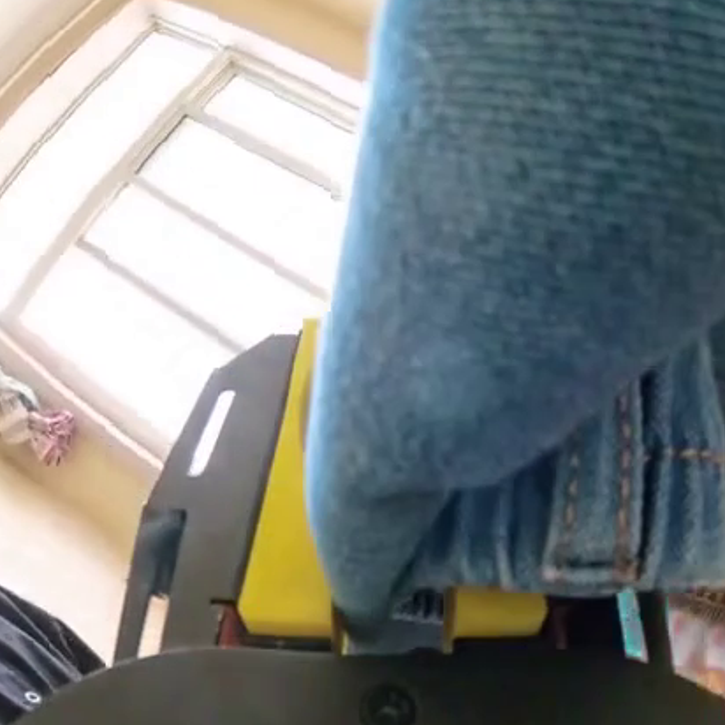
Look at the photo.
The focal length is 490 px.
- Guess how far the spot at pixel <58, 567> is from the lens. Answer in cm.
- Depth: 126.3 cm.
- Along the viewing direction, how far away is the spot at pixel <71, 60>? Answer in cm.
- It's about 198.6 cm away.
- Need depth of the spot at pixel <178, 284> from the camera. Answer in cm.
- It's 203.7 cm away.
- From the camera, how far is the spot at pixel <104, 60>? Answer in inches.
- That's 85.8 in.
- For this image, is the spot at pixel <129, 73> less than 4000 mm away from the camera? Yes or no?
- yes
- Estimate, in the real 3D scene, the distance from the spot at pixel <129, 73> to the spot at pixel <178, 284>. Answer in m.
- About 1.326 m.
